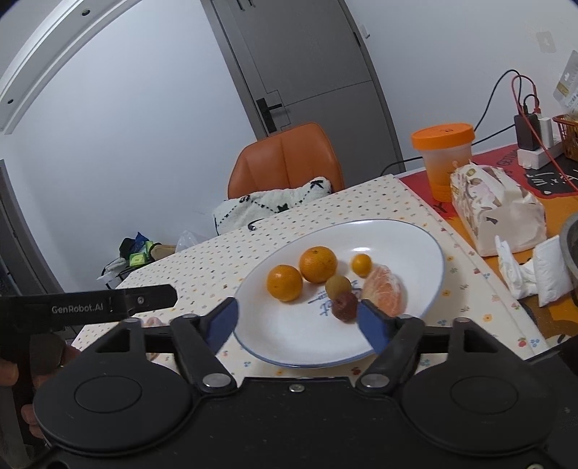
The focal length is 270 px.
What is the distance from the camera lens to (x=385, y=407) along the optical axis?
0.047m

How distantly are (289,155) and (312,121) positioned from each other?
0.764 m

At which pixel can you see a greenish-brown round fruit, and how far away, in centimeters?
(338, 286), 23.8 centimeters

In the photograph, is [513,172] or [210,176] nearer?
[513,172]

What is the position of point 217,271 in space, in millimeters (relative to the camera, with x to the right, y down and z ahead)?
(-133, 55, 436)

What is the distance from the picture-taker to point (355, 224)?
314 millimetres

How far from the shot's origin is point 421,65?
922 mm

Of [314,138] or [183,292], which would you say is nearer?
[183,292]

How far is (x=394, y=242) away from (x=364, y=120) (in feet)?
5.124

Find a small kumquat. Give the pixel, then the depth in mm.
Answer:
(362,264), 264 mm

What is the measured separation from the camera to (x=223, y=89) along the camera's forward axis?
1.496 meters

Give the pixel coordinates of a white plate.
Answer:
[415,245]

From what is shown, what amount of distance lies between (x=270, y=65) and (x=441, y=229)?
1.607m

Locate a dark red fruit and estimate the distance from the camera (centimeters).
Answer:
[344, 306], 21.8 centimeters

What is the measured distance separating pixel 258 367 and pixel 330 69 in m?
1.724

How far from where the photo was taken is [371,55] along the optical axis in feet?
4.469

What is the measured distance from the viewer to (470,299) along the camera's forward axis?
0.189 m

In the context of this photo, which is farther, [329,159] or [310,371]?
[329,159]

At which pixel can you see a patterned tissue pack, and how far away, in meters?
(495,209), 0.204 meters

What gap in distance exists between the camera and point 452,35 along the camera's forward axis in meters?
0.609

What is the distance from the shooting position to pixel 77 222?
1798 mm

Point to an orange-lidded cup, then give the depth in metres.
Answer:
[443,159], 0.326 metres

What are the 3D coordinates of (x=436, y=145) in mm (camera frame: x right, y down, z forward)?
(189, -127, 318)
